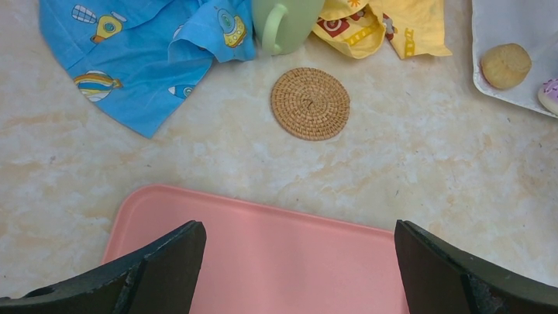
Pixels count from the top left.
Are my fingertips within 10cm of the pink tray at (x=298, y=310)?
no
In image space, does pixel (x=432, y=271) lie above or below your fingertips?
Pixel (x=432, y=271) appears below the fingertips in the frame.
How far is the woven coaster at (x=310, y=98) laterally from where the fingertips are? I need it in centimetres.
Something like 1.4cm to the right.
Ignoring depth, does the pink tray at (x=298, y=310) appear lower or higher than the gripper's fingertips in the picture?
The pink tray at (x=298, y=310) is lower in the picture.
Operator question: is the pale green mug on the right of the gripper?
no
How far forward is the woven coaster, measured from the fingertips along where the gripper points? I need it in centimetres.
26.1cm in the pointing direction.
